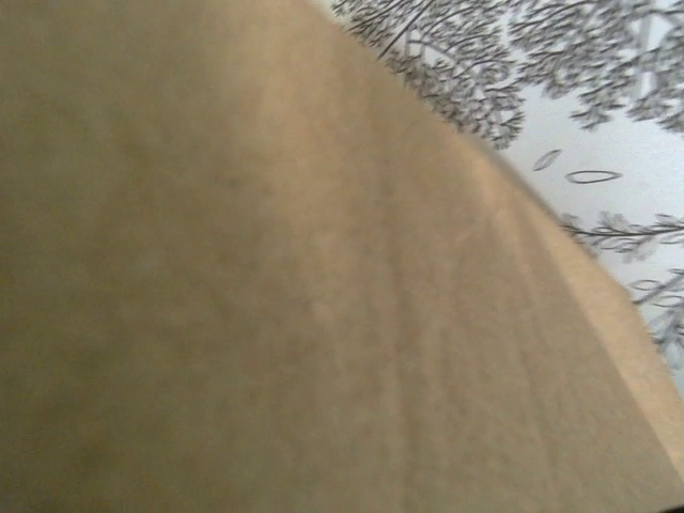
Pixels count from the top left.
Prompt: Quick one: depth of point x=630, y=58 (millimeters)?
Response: 79

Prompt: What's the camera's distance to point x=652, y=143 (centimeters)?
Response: 8

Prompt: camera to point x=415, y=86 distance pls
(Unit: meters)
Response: 0.11

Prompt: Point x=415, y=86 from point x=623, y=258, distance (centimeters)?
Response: 6

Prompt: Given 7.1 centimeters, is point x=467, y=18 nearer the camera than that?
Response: nope

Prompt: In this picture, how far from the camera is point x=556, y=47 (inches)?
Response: 3

